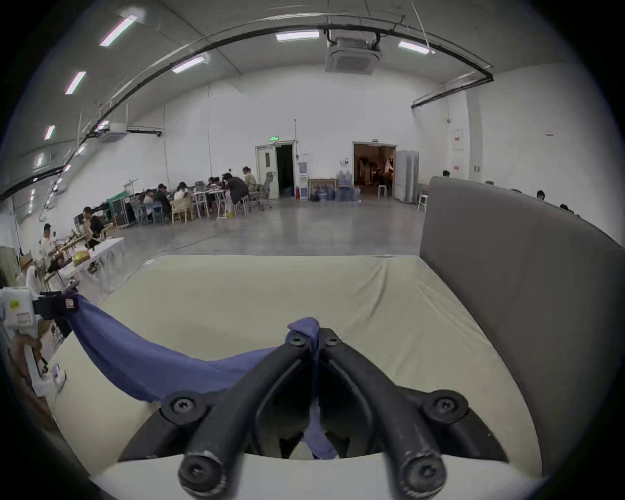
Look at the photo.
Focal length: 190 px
What's the z-distance of the surface at (346, 236) from the camera? Report lengths in metres. Roughly is fine. Leave out the unit.
3.1

What is the distance between the camera and the surface at (306, 258)? Report lengths in metres. Roughly is fine. Leave out the unit.
1.1

Estimate depth: the surface at (414, 274). Report lengths in metres. Roughly is fine. Leave out the unit.
0.9

Tell me the distance from the viewpoint to the surface at (235, 150). Report lengths in metres. Roughly is fine. Leave out the unit.
5.9

Find the distance between the surface at (332, 210) and the surface at (235, 150). Report lengths in metres. Roughly is fine. Leave out the unit.
4.5

Does the gap between the lens and the surface at (386, 186) exceed 10 m?
Nope

How far do you reckon the surface at (386, 186) is from the surface at (407, 99)? Report lengths in metres. Roughly is fine. Leave out the unit.
3.7

